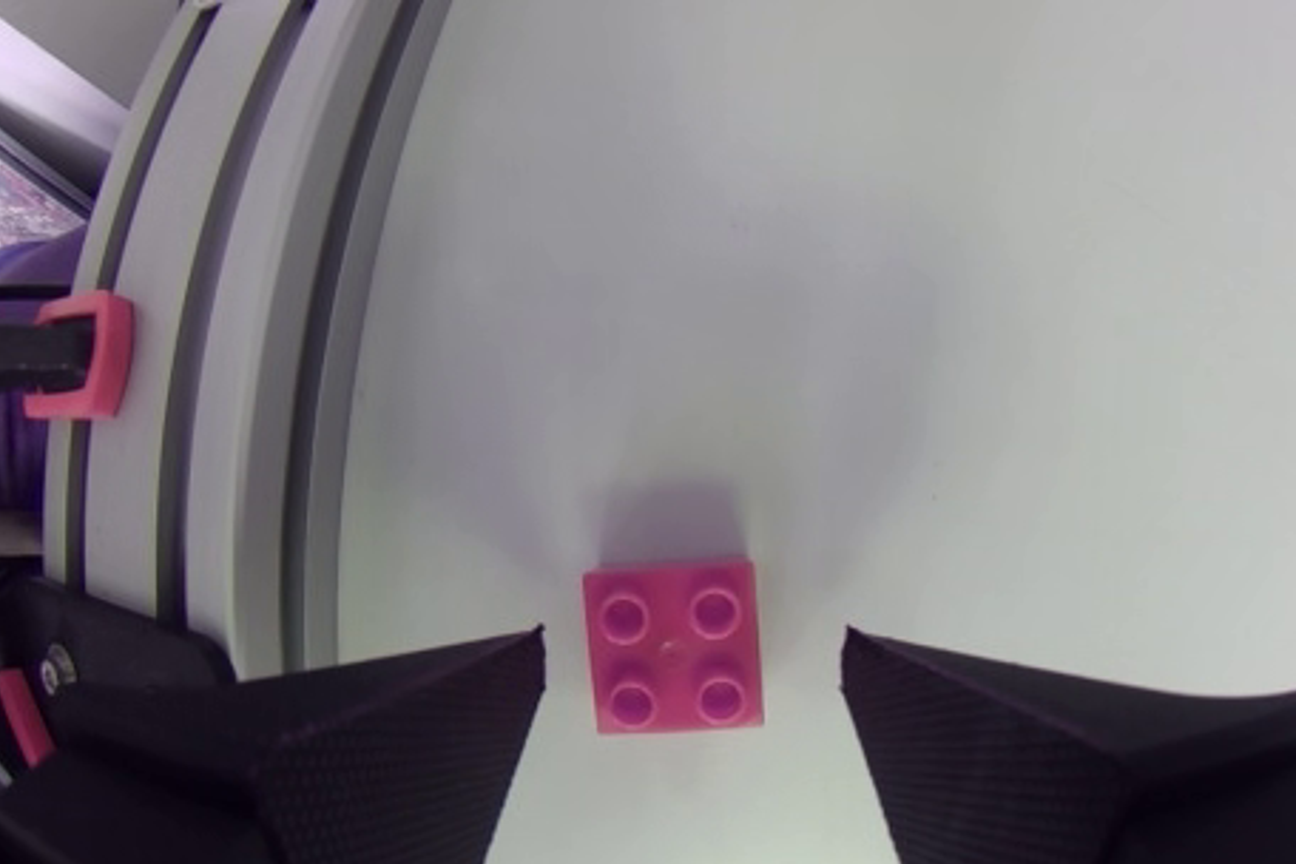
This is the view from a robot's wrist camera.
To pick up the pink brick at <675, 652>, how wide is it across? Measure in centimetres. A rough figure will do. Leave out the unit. 3
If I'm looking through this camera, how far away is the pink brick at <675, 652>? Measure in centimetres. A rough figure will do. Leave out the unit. 11
